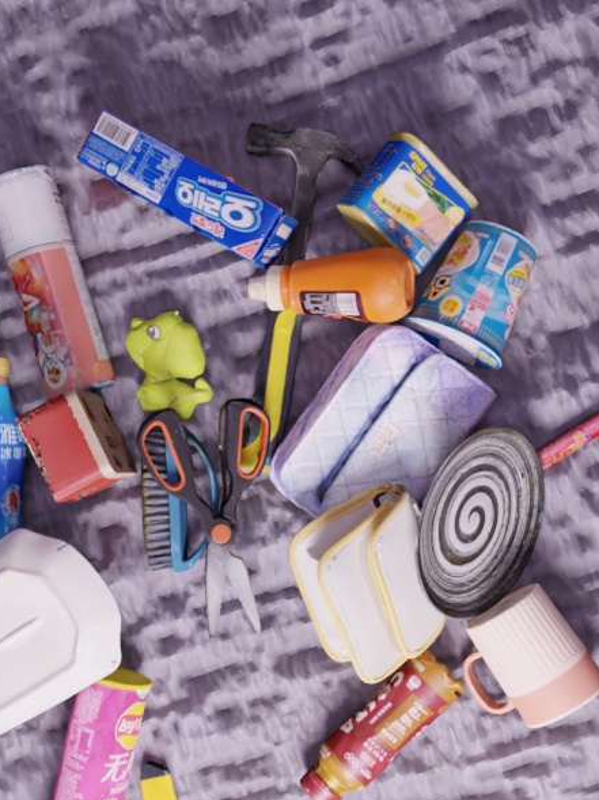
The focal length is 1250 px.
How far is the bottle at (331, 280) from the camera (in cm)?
111.9
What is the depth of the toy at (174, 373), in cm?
119.0
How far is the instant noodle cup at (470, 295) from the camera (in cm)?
112.4
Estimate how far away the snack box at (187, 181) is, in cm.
114.8
